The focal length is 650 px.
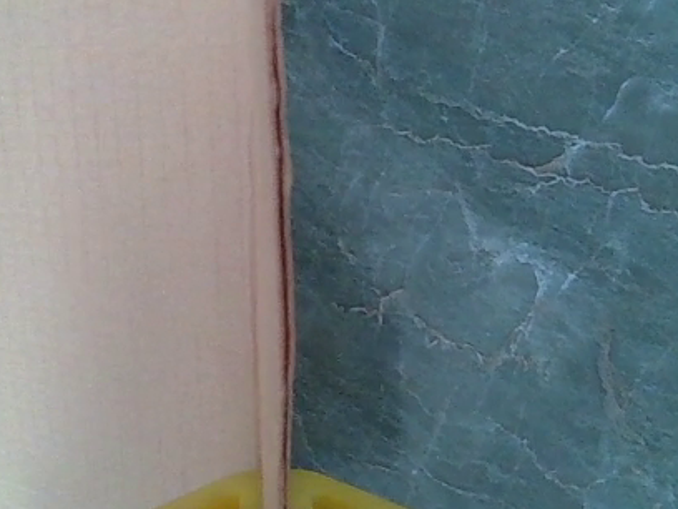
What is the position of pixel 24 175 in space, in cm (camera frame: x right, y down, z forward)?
(-6.2, -1.5, 12.2)

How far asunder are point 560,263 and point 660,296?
2.6 centimetres

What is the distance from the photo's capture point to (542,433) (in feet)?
0.54

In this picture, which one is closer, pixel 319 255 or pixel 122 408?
pixel 122 408

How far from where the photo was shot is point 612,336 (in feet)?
0.55

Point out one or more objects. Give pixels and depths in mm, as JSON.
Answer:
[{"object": "paper box", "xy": [55, 197], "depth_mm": 122}]

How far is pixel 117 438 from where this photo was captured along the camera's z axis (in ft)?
0.41

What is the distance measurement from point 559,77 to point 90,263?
11.9 centimetres

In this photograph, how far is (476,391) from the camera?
16.4 cm

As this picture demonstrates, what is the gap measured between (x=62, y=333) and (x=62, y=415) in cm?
1.7

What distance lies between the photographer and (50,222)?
12.2 cm

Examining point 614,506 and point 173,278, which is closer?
point 173,278

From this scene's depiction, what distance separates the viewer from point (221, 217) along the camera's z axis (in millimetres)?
126

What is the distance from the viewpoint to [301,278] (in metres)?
0.16

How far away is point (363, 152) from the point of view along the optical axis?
160mm

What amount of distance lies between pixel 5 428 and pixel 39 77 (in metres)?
0.07

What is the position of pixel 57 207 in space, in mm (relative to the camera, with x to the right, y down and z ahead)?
(-55, -9, 122)
